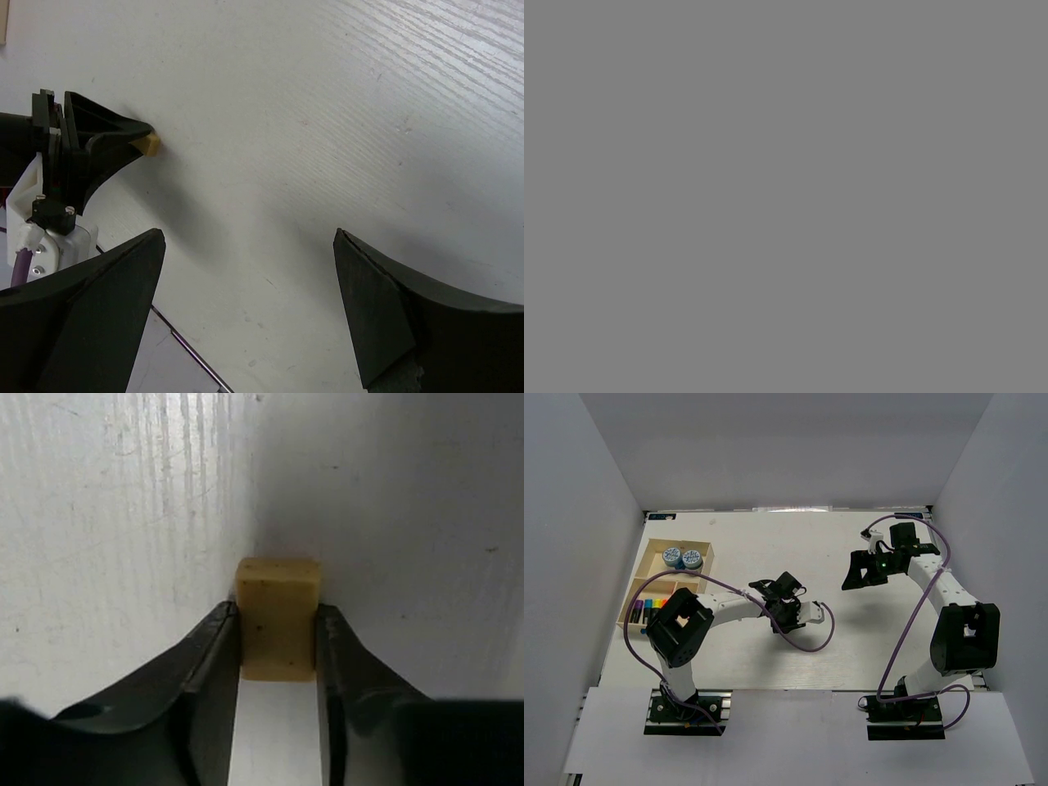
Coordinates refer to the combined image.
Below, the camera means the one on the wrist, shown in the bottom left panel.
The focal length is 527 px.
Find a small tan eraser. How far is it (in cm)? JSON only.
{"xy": [278, 582], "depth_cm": 13.4}
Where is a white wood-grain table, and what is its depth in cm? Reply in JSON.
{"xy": [82, 432], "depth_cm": 13.2}
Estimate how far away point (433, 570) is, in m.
0.14
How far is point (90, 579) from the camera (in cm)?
14.9
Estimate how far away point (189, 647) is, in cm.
10.7
